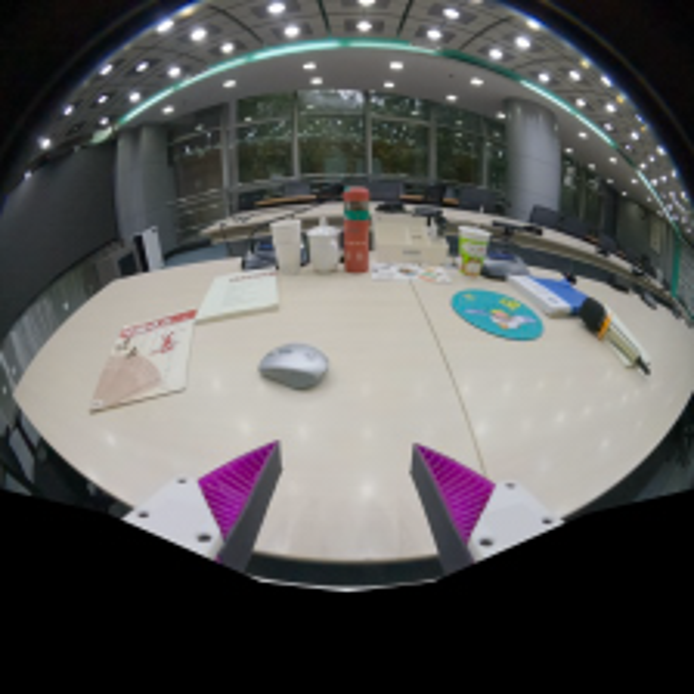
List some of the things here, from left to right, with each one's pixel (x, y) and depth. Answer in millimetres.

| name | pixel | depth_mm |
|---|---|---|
| illustrated paper booklet | [147, 360] | 390 |
| illustrated paper booklet | [240, 292] | 588 |
| white lidded mug | [286, 233] | 624 |
| white paper cup | [286, 252] | 657 |
| white paper cup | [289, 230] | 620 |
| silver computer mouse | [298, 367] | 339 |
| white lidded mug | [320, 240] | 628 |
| red bottle | [357, 215] | 607 |
| illustrated paper booklet | [382, 271] | 703 |
| beige box | [398, 237] | 774 |
| white paper cup | [472, 243] | 608 |
| round teal mouse pad | [497, 314] | 507 |

